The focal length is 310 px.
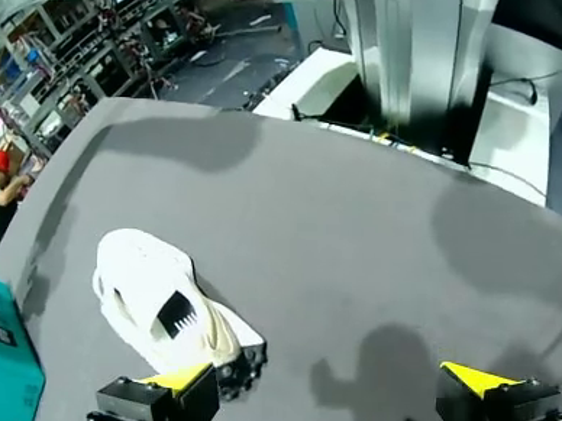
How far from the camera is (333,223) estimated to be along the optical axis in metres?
0.367

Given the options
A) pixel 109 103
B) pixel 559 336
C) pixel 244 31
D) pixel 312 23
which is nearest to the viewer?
pixel 559 336

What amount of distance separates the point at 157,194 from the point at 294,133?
247 mm

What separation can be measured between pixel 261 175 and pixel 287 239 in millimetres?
116

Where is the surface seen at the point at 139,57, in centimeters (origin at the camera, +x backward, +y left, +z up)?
(-210.5, 120.4, 127.8)

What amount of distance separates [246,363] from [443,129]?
2.449 feet

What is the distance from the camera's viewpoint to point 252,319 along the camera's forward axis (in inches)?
12.97

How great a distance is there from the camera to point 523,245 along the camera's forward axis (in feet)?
0.919

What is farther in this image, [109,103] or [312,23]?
[312,23]

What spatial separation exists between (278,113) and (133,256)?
0.645 meters

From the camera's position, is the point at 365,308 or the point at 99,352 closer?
the point at 365,308

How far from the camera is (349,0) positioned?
0.578m

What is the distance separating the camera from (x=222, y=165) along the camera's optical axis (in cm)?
47.9

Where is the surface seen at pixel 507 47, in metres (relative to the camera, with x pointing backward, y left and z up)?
(-0.667, -0.656, 0.559)

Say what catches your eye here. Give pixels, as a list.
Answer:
- sneaker (167, 311)

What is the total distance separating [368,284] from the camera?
1.030 ft

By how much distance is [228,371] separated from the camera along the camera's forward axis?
24.5 cm

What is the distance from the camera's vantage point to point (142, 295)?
28.4 centimetres
